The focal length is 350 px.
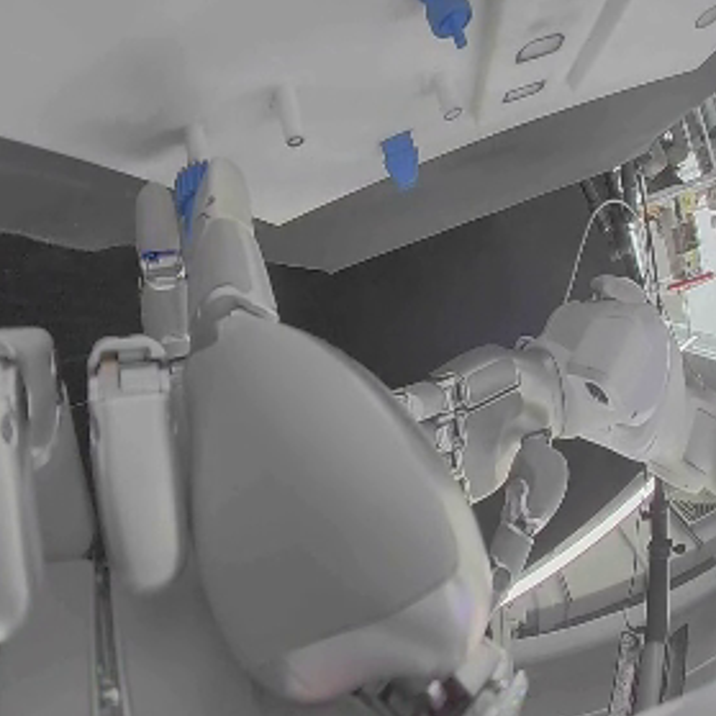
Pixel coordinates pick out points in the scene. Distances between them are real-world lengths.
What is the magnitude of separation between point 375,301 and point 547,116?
71.9cm

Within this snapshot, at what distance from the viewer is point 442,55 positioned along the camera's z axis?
13.1 centimetres

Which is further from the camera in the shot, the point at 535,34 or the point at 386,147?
the point at 386,147

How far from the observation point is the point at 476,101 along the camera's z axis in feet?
0.58

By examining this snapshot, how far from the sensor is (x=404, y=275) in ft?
3.05

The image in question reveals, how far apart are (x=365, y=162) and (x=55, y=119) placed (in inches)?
7.59

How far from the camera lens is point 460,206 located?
1.640ft

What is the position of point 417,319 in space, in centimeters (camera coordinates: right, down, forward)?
(16.0, -8.1, 93.8)

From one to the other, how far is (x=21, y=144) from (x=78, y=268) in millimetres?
551

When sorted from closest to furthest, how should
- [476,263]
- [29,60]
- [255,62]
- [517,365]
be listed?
[29,60] → [255,62] → [517,365] → [476,263]

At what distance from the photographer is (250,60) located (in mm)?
98

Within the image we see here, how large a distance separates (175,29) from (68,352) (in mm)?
592

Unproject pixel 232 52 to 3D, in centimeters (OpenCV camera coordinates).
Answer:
(-3.9, -8.1, 9.1)

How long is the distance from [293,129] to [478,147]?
21.4cm

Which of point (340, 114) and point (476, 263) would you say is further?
point (476, 263)

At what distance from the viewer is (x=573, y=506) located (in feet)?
3.88

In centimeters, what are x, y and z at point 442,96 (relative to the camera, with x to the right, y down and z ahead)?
(4.7, -10.3, 15.4)

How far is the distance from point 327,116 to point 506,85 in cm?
10.0

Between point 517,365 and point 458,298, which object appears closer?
point 517,365

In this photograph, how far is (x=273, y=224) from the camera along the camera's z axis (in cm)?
30.7

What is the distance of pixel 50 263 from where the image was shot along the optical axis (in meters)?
0.43

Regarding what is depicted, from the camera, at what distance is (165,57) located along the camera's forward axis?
0.08 meters

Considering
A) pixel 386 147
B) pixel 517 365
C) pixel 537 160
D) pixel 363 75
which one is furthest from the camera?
pixel 537 160
